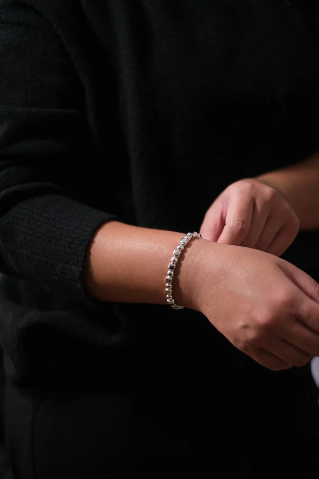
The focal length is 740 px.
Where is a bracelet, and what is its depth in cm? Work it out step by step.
Pixel: (172, 267)
Edge pixels: (169, 304), (190, 231)
Apparent size = √((190 - 169)² + (304 - 231)²) = 76 px
Real size ≈ 6.0 cm
Depth = focal length · real size / apparent size = 740 · 6.0 / 76 = 58.4 cm
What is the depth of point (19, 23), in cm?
66.3
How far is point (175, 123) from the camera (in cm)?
70.0
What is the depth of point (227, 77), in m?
0.696
